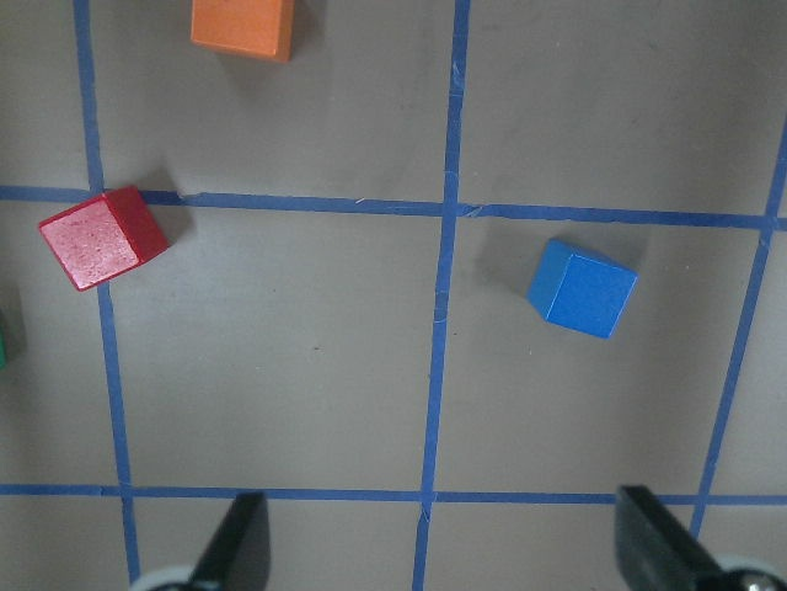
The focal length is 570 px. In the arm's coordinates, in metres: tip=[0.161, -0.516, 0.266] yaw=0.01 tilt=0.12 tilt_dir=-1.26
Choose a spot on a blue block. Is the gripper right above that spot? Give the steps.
Blue block: pixel (581, 289)
Where the gripper would land: (398, 290)
Gap right in the image ≈ 0.117 m
Gap up in the image ≈ 0.008 m
Image right, in the arm's axes = (cos(yaw), sin(yaw)) = (cos(0.01), sin(0.01)) = (1.000, 0.010)
Image up, in the arm's axes = (-sin(yaw), cos(yaw)) = (-0.010, 1.000)
Move = gap right × image right + gap up × image up = 0.117 × (1.000, 0.010) + 0.008 × (-0.010, 1.000) = (0.117, 0.009) m
Goal = tip + move = (0.161, -0.516) + (0.117, 0.009) = (0.278, -0.507) m
Distance to move = √(0.117² + 0.009²) = 0.117 m
Lined up (within 0.02 m)? 0.117 ≥ 0.02, so no
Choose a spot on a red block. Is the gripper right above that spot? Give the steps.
Red block: pixel (107, 234)
Where the gripper would land: (398, 290)
Gap right in the image ≈ -0.182 m
Gap up in the image ≈ 0.054 m
Image right, in the arm's axes = (cos(yaw), sin(yaw)) = (cos(0.01), sin(0.01)) = (1.000, 0.010)
Image up, in the arm's axes = (-sin(yaw), cos(yaw)) = (-0.010, 1.000)
Move = gap right × image right + gap up × image up = -0.182 × (1.000, 0.010) + 0.054 × (-0.010, 1.000) = (-0.183, 0.052) m
Goal = tip + move = (0.161, -0.516) + (-0.183, 0.052) = (-0.022, -0.464) m
Distance to move = √((-0.183)² + 0.052²) = 0.190 m
Lined up (within 0.02 m)? 0.190 ≥ 0.02, so no
